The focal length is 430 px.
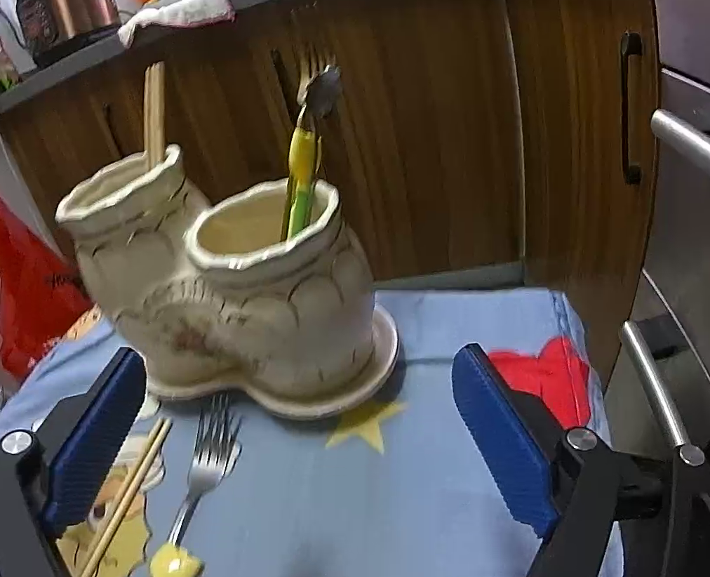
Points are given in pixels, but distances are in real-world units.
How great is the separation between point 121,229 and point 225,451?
14.2 centimetres

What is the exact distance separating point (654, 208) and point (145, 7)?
4.943 ft

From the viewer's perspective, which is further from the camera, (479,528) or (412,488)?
(412,488)

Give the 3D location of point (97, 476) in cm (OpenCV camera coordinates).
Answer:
(-5.4, 4.3, 7.6)

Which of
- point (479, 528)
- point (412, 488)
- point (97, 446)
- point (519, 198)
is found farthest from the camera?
point (519, 198)

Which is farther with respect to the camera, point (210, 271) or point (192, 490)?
point (192, 490)

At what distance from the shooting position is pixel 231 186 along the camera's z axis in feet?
2.871

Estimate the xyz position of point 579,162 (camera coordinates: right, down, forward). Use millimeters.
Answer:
(316, -162, 523)

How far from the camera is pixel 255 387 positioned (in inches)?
9.71

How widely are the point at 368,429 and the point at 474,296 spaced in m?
0.124

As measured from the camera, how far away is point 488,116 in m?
0.765

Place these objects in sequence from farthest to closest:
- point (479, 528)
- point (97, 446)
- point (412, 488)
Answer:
point (412, 488) → point (479, 528) → point (97, 446)

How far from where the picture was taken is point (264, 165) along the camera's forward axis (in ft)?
2.772

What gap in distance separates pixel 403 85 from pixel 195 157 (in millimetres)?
453

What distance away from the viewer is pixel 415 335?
0.931 ft

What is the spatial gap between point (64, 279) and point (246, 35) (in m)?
0.697

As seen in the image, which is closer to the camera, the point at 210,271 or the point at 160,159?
the point at 210,271

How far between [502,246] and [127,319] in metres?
0.878

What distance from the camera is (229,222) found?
23.4 cm

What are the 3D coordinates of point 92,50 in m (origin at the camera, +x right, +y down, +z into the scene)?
(-0.522, -0.477, 0.656)

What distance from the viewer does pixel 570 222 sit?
2.001ft

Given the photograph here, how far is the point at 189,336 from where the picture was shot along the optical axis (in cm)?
22.6

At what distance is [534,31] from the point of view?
538 mm
